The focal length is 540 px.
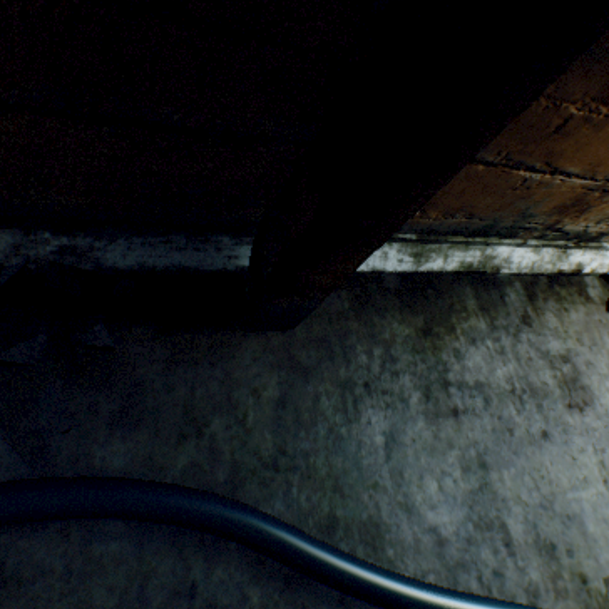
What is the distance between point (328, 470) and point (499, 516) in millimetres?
655

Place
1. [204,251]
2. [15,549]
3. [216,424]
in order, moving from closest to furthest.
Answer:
[15,549] < [216,424] < [204,251]

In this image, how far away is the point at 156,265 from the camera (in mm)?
1724

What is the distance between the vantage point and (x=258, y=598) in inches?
60.2

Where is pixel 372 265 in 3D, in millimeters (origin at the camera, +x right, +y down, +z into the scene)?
(268, -164, 2079)

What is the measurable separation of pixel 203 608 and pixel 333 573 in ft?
1.12

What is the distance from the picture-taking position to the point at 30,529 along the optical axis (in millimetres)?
1385

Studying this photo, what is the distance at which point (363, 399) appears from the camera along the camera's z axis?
190 cm

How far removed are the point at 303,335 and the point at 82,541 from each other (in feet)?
2.82

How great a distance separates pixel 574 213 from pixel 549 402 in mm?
792

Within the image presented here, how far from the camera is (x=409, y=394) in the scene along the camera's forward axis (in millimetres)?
1978

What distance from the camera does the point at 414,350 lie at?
2066 millimetres

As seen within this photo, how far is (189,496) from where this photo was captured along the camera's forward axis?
1469mm

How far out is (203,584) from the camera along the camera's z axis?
1490 mm

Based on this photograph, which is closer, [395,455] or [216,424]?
[216,424]

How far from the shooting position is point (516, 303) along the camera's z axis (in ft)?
7.89

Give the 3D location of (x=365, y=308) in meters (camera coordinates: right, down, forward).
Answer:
(0.24, 0.00, 2.05)

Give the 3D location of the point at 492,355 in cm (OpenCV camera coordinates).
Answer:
(78, 20, 222)

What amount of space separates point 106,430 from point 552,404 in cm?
172

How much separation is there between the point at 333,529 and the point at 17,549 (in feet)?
2.71

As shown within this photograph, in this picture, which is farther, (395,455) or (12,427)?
(395,455)

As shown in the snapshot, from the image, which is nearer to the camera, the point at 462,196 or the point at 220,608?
the point at 220,608

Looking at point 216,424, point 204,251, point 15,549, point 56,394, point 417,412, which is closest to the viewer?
point 15,549
